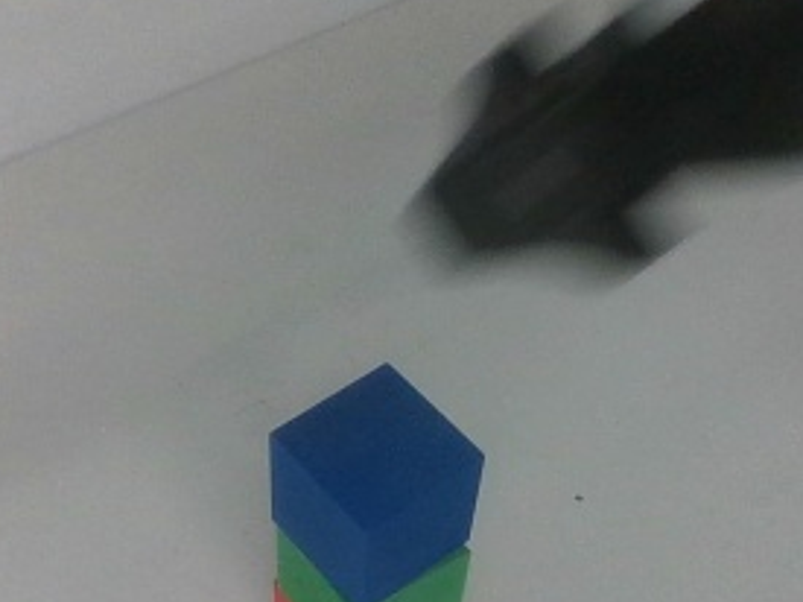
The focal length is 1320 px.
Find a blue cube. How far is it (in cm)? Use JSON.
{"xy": [378, 469], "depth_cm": 42.3}
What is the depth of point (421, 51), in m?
0.777
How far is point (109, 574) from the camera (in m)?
0.563
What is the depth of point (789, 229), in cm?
70.5
